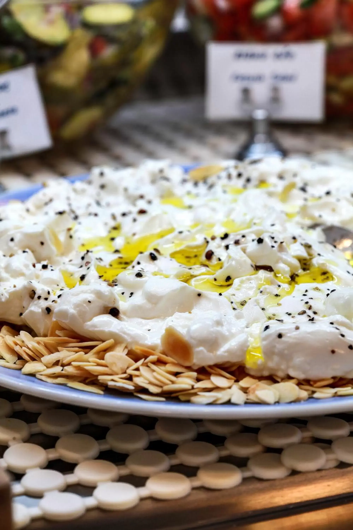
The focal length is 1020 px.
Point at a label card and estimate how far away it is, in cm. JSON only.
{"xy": [266, 80], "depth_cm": 71.7}
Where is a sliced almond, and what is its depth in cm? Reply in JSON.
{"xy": [176, 346], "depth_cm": 45.8}
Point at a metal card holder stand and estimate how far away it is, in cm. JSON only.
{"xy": [260, 127], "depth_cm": 73.4}
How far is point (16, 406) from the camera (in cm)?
47.5
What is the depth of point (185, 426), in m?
0.46
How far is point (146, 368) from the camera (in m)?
0.46
